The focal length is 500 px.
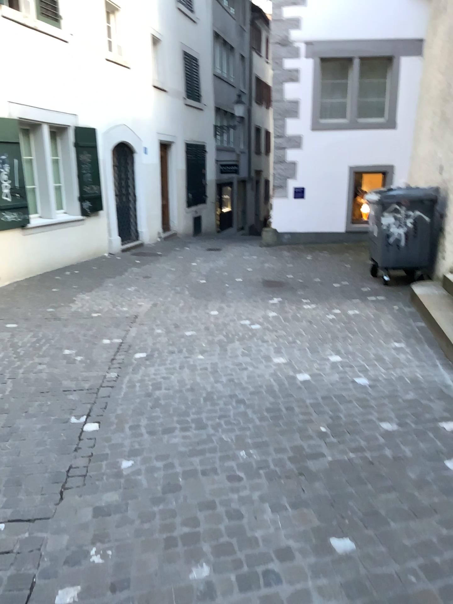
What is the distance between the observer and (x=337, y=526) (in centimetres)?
212

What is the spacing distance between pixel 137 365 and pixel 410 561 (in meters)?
3.02

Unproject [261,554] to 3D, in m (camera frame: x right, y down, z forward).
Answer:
(0.14, 1.03, 1.99)

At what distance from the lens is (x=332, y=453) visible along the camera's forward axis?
2756 mm

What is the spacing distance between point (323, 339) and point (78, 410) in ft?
7.83

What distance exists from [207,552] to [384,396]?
188cm

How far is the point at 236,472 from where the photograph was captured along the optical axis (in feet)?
8.66

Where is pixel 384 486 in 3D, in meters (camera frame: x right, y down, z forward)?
(0.76, 0.91, 2.40)

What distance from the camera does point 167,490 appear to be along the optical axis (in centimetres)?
252

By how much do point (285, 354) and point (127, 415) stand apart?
163 cm

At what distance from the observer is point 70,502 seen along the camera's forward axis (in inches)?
96.9

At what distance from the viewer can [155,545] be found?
2109mm

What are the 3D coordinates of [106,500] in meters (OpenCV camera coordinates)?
(-0.59, 1.00, 2.47)

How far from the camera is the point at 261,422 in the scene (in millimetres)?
3219

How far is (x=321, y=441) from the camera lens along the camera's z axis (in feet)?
9.52

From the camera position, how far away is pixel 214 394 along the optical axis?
3756 millimetres

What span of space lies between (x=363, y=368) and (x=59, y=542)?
2651 mm
